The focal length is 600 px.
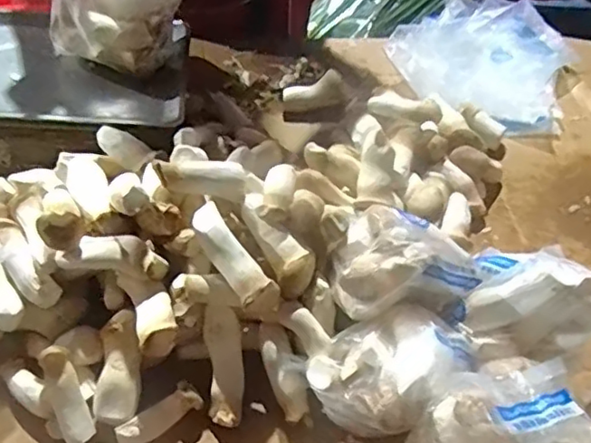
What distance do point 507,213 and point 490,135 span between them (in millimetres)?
133

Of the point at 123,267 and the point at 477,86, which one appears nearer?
the point at 123,267

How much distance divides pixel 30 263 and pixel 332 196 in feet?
1.140

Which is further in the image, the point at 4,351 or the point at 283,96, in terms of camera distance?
the point at 283,96

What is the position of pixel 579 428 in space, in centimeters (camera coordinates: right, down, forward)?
(23.6, 17.4, 52.5)

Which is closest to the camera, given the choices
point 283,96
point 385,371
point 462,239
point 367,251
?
point 385,371

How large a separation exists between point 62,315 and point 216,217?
185 millimetres

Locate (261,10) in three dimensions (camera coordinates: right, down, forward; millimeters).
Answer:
(-63, -360, 1064)

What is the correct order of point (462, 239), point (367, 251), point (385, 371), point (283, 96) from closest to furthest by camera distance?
point (385, 371)
point (367, 251)
point (462, 239)
point (283, 96)

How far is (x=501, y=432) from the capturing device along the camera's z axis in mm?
463

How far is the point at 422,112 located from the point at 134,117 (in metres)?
0.376

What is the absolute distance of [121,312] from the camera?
0.586 meters

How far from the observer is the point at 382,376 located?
0.545 meters

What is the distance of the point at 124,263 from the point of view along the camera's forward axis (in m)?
0.559

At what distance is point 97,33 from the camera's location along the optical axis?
0.750m

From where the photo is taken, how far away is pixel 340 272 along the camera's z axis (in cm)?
58.6

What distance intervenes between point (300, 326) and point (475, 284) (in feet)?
0.592

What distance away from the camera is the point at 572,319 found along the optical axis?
1.915 feet

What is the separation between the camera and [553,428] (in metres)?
0.499

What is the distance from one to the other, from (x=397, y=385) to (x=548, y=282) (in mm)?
169

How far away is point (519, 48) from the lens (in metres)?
1.068

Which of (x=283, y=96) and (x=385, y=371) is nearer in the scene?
(x=385, y=371)

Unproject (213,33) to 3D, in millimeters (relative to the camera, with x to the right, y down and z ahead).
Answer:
(-145, -320, 1053)
